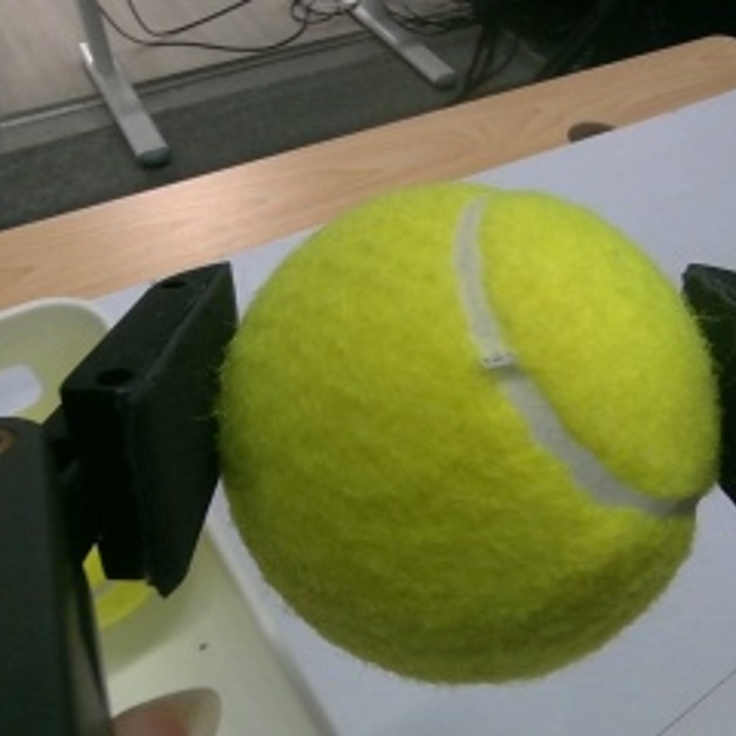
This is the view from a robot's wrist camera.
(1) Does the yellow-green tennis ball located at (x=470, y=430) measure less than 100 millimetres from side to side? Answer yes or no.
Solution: yes
